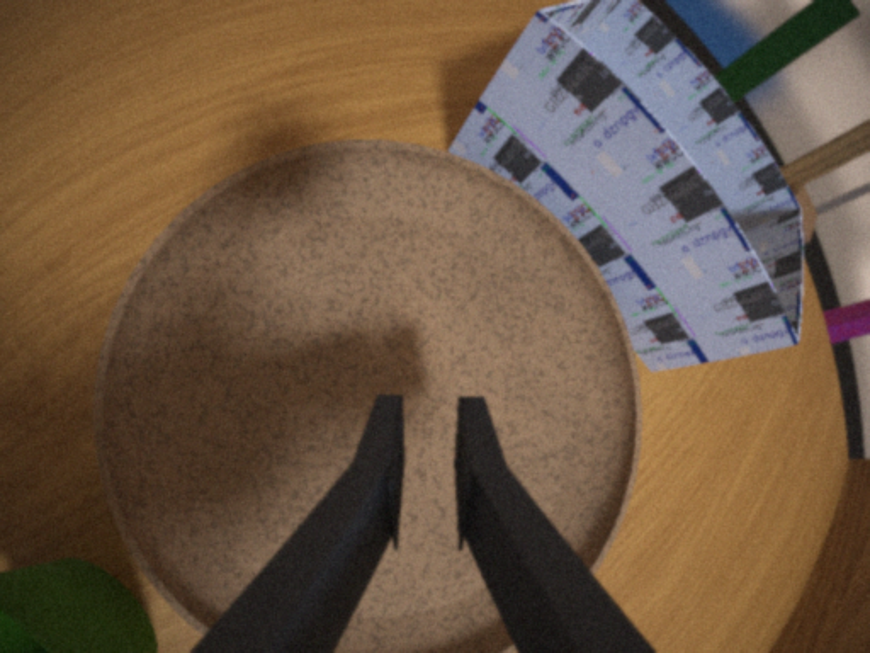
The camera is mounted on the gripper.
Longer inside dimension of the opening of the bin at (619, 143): 6.4 inches
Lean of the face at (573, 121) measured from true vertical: 0 degrees
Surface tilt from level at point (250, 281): 0 degrees
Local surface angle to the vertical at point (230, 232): 56 degrees
